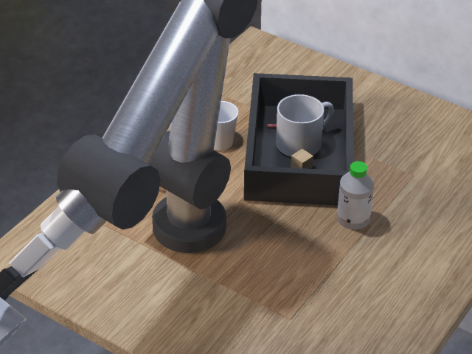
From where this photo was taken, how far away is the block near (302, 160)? 2.21m
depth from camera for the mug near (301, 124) 2.20m
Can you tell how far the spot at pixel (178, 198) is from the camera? 2.02m
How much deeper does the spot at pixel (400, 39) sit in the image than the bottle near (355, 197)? 0.40m
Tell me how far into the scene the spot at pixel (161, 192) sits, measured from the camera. 2.19m
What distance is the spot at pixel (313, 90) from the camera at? 2.35m
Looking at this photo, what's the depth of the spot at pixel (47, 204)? 2.16m
